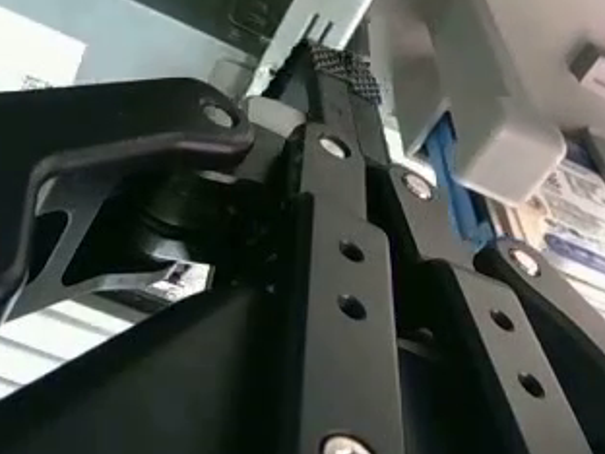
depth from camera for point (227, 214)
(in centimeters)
about 11.2 cm

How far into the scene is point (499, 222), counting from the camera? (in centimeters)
about 29.7 cm

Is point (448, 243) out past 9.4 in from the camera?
no

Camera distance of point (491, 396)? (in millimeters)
about 84 mm

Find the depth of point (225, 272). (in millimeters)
about 114 mm

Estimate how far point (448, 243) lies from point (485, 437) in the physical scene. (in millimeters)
about 40 mm

